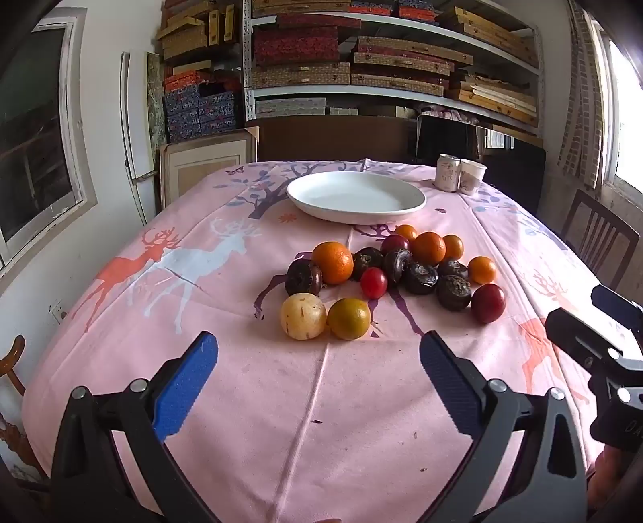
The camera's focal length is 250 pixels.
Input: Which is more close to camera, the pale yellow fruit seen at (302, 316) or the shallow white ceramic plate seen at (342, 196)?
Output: pale yellow fruit
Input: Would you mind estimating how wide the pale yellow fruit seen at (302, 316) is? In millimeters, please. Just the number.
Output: 39
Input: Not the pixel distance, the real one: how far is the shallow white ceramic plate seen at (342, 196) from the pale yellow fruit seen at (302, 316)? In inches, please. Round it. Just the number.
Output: 13
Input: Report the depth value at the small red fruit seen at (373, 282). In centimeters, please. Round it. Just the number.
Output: 24
